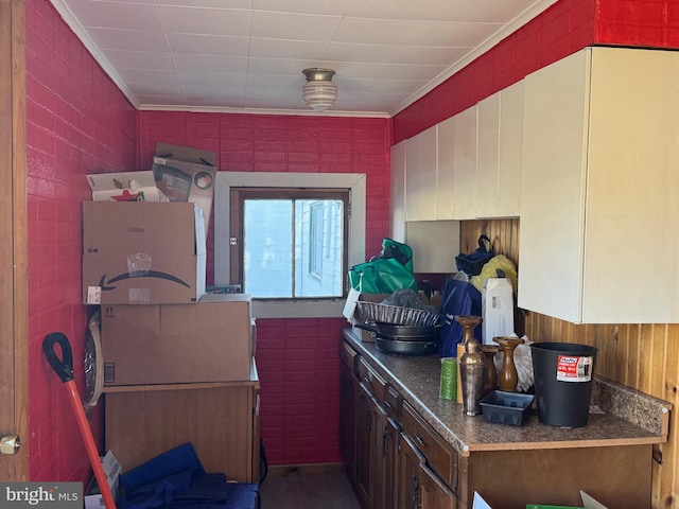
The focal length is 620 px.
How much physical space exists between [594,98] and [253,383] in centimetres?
187

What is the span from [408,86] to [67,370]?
233 cm

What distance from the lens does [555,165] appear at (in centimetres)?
199

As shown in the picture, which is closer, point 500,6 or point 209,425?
point 500,6

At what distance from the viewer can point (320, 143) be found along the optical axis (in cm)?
420

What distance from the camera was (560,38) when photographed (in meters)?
2.10

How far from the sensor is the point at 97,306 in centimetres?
276

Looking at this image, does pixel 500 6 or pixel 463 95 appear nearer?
pixel 500 6

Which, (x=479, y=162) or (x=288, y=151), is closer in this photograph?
(x=479, y=162)

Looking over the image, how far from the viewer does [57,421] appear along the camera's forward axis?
222cm

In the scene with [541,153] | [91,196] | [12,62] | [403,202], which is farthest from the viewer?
[403,202]

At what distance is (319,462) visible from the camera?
14.0ft

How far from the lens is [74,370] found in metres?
2.47

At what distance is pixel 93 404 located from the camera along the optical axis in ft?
8.45

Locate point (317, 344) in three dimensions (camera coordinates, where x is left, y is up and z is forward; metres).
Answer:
(0.15, -0.61, 4.23)

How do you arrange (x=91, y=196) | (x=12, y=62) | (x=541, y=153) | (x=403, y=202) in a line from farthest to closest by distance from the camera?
1. (x=403, y=202)
2. (x=91, y=196)
3. (x=541, y=153)
4. (x=12, y=62)

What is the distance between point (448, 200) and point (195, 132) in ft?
6.09

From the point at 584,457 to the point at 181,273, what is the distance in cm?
171

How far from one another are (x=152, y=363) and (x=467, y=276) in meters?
1.57

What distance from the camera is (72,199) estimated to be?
2.42 meters

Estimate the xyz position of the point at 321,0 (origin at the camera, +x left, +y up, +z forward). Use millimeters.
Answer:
(62, 901, 2199)

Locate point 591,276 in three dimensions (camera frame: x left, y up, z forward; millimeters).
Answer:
(-757, -65, 1864)

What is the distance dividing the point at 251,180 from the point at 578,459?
2.77m
